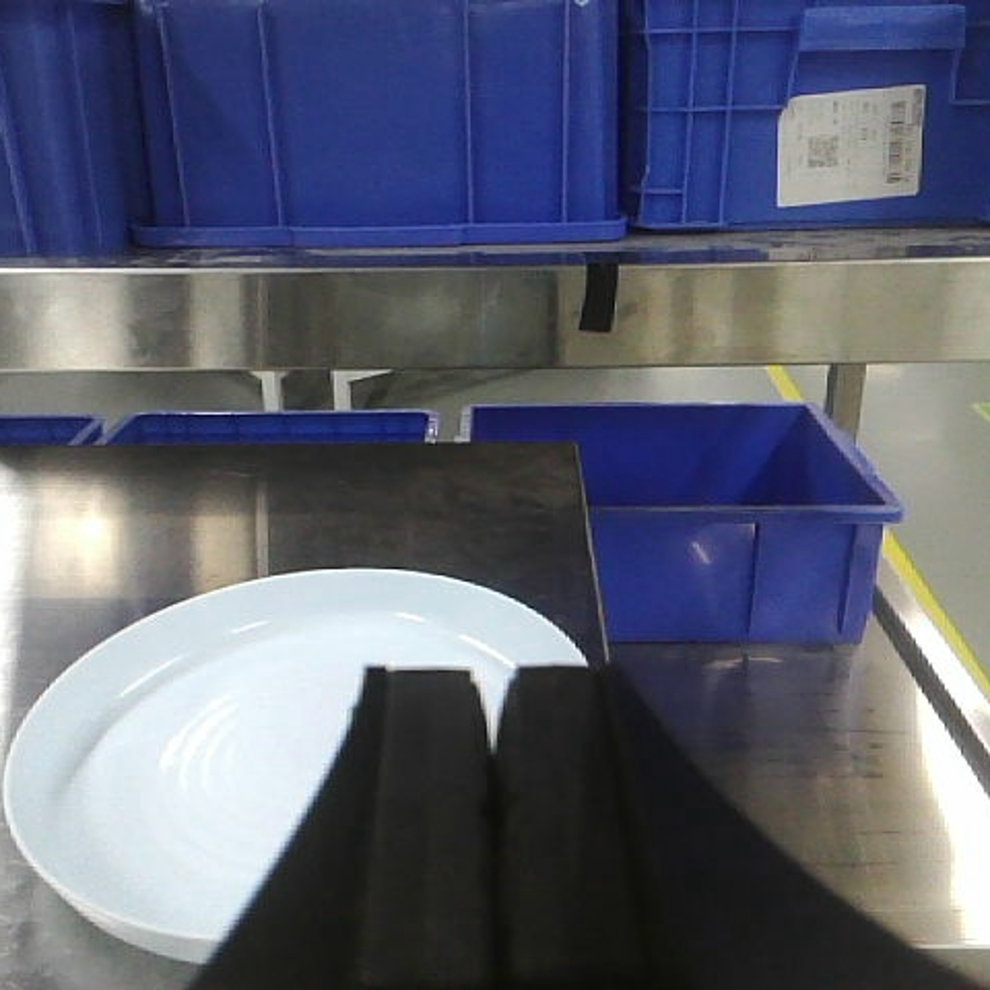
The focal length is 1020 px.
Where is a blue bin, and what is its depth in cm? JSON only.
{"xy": [310, 122], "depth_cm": 72.3}
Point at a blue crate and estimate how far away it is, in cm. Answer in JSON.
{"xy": [741, 516], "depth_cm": 114.2}
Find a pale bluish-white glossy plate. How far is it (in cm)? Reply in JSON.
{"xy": [168, 764], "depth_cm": 34.1}
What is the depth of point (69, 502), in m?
0.545
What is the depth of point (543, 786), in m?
0.095
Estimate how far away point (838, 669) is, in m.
1.151
